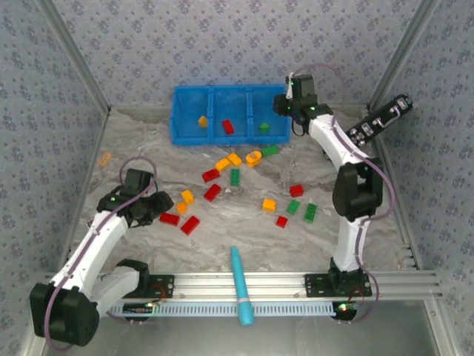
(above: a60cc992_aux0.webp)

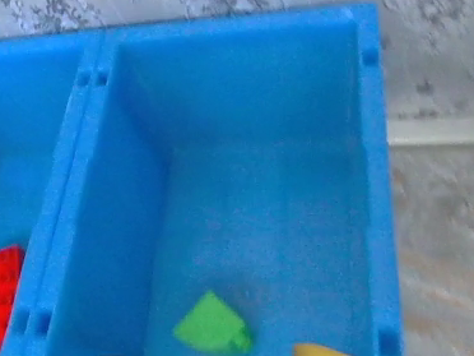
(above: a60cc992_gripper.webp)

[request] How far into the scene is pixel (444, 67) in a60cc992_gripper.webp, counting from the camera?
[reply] 33.2 cm
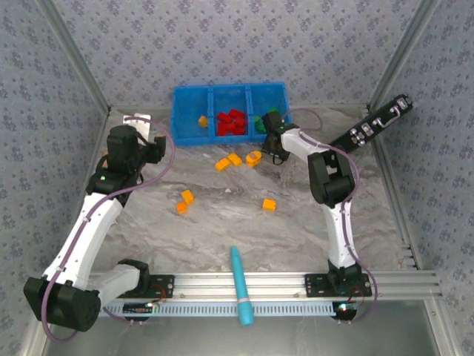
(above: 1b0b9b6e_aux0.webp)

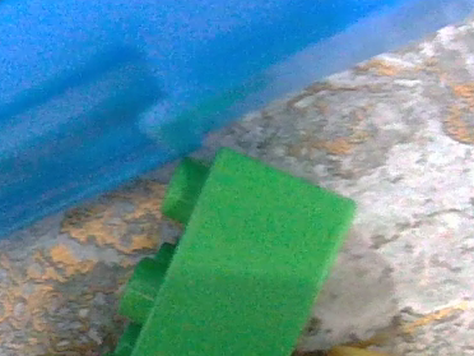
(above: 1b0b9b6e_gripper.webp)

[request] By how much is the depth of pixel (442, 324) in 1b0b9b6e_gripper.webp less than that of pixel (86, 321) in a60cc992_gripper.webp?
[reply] 13.8 cm
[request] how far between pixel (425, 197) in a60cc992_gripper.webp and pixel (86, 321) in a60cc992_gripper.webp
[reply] 22.2 cm
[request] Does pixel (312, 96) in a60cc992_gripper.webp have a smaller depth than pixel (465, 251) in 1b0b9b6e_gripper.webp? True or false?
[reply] false
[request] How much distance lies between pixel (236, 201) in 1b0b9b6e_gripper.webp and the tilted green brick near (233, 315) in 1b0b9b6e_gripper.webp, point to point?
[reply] 1.6 cm
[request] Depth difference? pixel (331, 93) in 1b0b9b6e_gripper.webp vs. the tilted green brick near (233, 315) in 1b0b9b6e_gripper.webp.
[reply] 2.6 cm
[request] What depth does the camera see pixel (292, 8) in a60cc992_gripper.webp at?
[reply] 29.7 cm
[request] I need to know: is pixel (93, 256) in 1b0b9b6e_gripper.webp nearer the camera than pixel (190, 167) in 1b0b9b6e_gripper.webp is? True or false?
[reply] false
